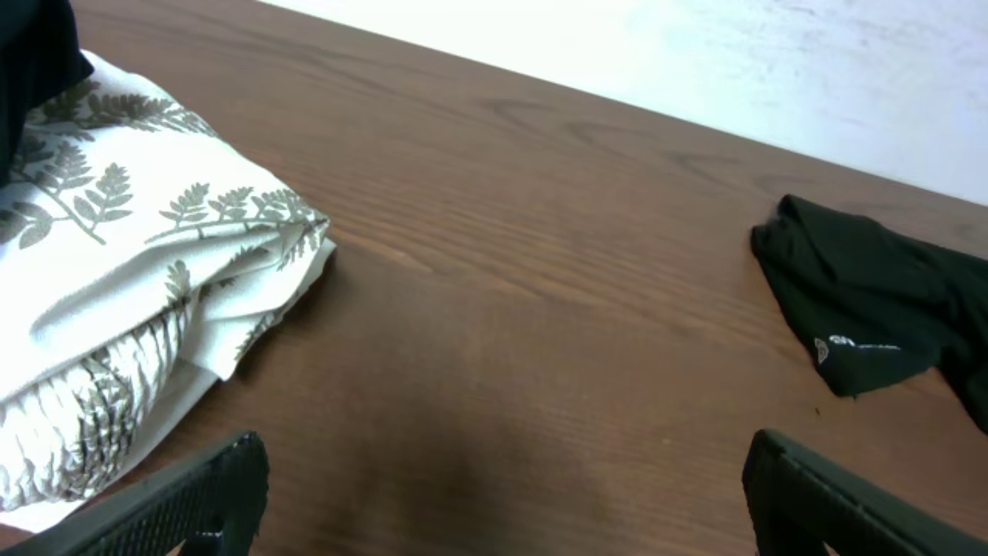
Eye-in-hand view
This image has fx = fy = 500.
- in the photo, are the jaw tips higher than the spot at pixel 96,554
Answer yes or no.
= yes
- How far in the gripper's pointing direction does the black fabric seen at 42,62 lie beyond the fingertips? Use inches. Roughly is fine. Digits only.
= 4
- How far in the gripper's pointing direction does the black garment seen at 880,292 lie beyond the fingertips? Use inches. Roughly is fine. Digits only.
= 9
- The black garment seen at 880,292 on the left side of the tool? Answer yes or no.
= no
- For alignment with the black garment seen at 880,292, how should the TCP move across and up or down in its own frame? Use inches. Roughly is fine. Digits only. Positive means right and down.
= (11, 4)
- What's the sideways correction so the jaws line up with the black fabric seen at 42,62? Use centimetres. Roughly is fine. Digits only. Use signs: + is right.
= -14
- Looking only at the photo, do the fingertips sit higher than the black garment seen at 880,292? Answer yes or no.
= no
